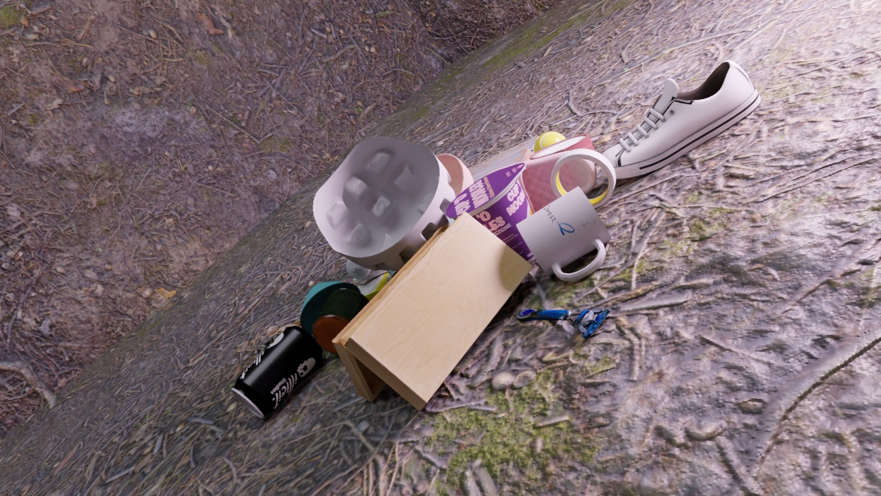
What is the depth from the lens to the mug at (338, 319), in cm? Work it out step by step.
Opposite edges: (359, 290), (322, 348)
Physical size across the line of sight: about 11.7 cm
Size in the image = sqrt((359 - 322)^2 + (348 - 290)^2) = 69 px
Focal length: about 630 px
Depth = focal length * physical size / size in the image = 630 * 11.7 / 69 = 106.8 cm
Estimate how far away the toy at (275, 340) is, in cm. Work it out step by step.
Opposite edges: (255, 356), (298, 323)
Physical size across the line of sight: about 10.2 cm
Size in the image = sqrt((298 - 255)^2 + (356 - 323)^2) = 54 px
Depth = focal length * physical size / size in the image = 630 * 10.2 / 54 = 119.0 cm
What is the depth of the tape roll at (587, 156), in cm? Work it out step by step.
Opposite edges: (550, 178), (616, 178)
Physical size across the line of sight: about 9.9 cm
Size in the image = 616 - 550 = 66 px
Depth = focal length * physical size / size in the image = 630 * 9.9 / 66 = 94.5 cm
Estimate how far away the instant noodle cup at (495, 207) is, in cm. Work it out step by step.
Opposite edges: (525, 163), (525, 260)
Physical size across the line of sight: about 14.5 cm
Size in the image = 260 - 163 = 97 px
Depth = focal length * physical size / size in the image = 630 * 14.5 / 97 = 94.2 cm
